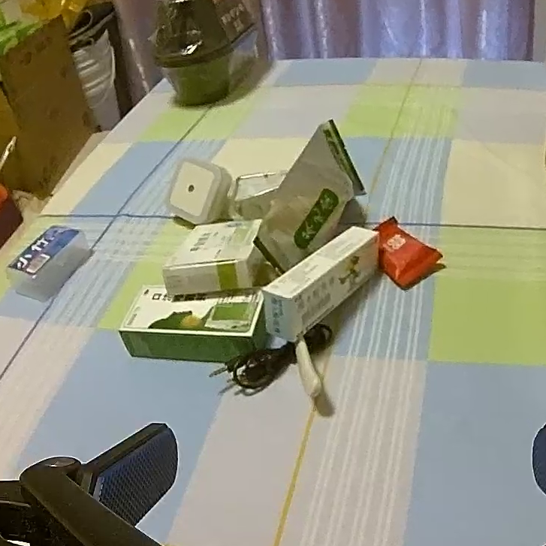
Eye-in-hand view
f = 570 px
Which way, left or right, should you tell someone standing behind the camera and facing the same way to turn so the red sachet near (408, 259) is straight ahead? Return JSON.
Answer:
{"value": "right"}
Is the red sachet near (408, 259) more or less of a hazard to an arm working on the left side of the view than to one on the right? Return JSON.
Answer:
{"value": "less"}
